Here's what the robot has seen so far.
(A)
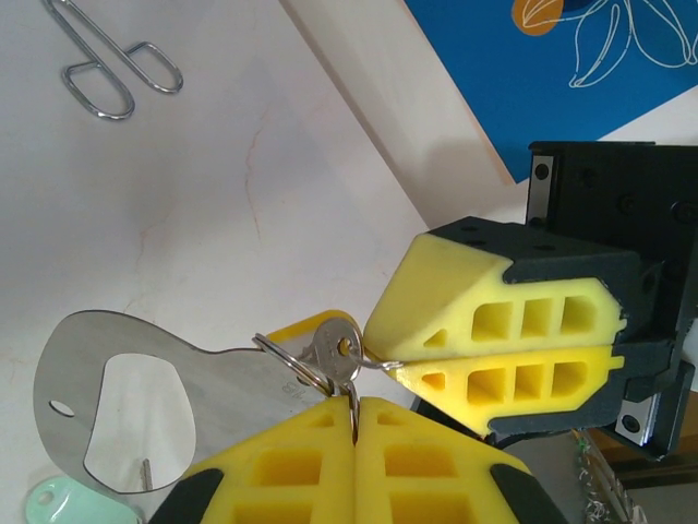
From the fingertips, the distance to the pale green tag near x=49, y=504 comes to 18.7cm.
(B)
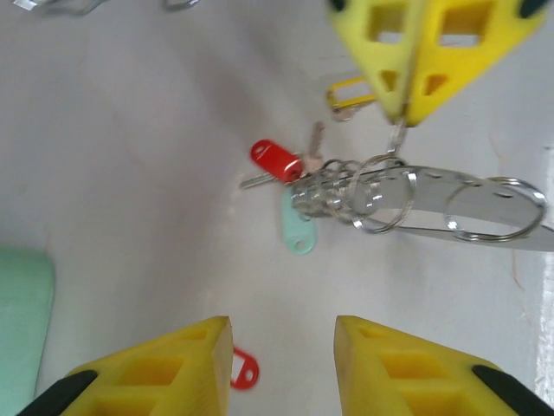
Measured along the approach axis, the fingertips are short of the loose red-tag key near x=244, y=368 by 8.2cm.
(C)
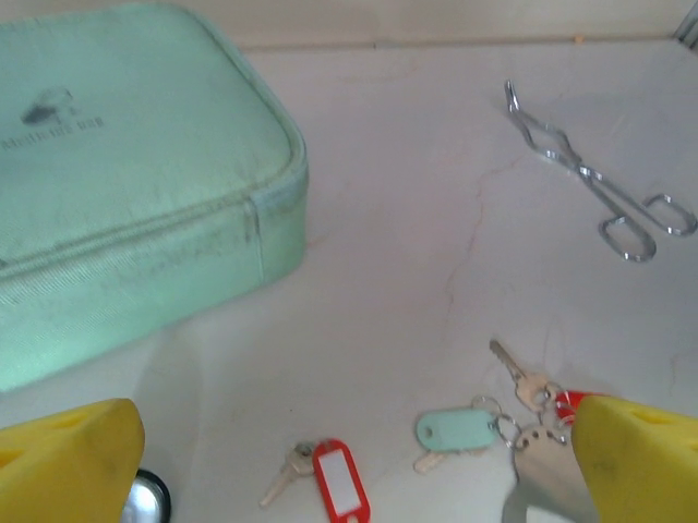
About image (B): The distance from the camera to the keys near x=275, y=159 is 24.3cm.
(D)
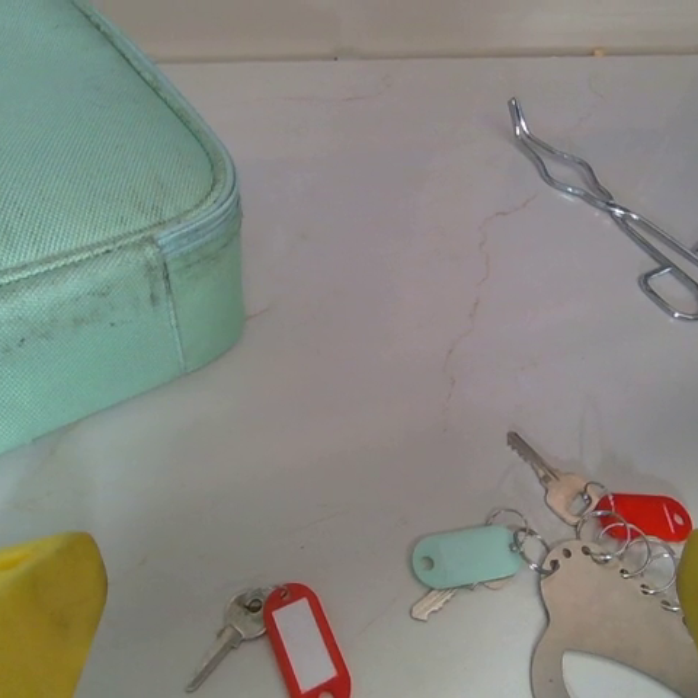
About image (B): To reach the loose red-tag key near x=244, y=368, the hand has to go left.
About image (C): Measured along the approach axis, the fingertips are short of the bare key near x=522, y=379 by 15.3cm.
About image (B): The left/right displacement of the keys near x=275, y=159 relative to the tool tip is 0.4cm left.
